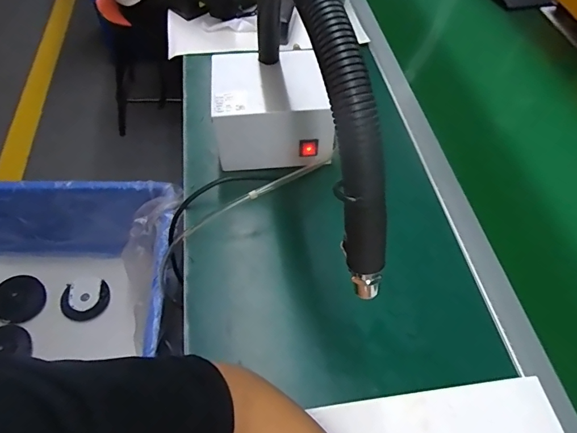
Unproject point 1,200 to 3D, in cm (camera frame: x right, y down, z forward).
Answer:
(-51.9, -2.8, 72.9)

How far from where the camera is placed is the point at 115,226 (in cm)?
84.6

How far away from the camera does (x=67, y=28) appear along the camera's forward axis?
5.901 ft

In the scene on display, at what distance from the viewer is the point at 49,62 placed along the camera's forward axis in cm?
167.6

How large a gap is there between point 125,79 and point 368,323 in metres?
1.43

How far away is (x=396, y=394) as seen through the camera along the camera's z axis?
1.336ft

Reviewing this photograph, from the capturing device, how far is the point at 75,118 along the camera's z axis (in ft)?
6.07

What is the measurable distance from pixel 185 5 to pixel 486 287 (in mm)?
731

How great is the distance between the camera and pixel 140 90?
155.8 centimetres

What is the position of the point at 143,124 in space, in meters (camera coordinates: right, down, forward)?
(-0.521, -0.329, 1.448)

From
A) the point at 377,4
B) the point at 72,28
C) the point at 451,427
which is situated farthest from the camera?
the point at 72,28

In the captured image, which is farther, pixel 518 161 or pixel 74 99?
pixel 74 99

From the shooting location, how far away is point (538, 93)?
3.013 ft

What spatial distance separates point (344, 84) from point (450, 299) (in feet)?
1.07

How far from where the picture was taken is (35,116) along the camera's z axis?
4.879ft

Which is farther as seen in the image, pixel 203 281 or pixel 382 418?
pixel 203 281

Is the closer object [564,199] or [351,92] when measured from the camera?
[351,92]

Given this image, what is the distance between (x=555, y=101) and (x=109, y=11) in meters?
1.26

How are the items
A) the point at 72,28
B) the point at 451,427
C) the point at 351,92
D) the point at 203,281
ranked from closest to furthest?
1. the point at 351,92
2. the point at 451,427
3. the point at 203,281
4. the point at 72,28

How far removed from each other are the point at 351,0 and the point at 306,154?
0.47 metres

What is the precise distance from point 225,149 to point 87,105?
5.239 ft

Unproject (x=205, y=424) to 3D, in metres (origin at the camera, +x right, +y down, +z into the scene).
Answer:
(-0.059, 0.149, 0.288)

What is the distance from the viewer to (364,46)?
763 mm
